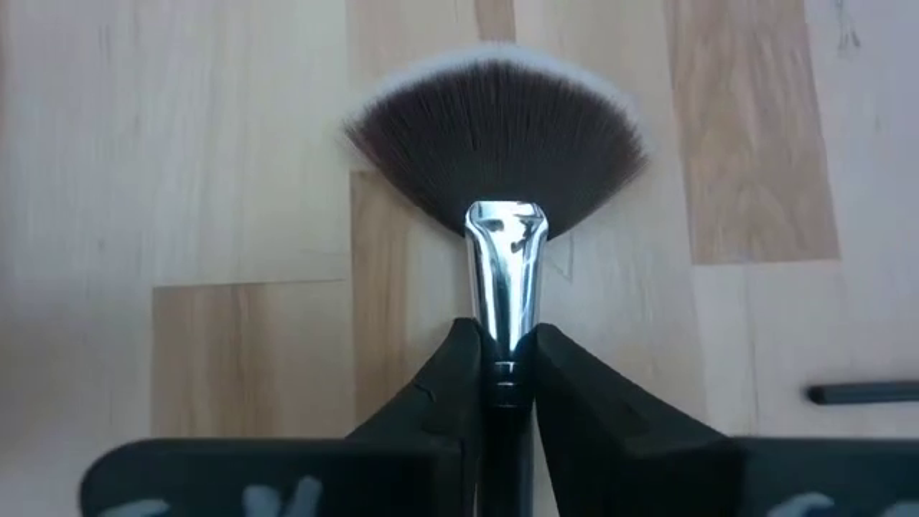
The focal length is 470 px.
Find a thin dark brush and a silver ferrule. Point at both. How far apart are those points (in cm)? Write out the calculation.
Thin dark brush: at (496, 129), depth ~ 9.3 cm
Silver ferrule: at (506, 223), depth ~ 8.9 cm
Difference in the image plane ~ 1.9 cm
Depth difference = 9.3 - 8.9 = 0.4 cm
Straight-line distance = sqrt(difference in the image plane**2 + depth difference**2) = sqrt(1.9**2 + 0.4**2) = 1.9 cm
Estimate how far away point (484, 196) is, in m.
0.092
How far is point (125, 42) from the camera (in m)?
0.082
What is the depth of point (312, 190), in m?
0.085
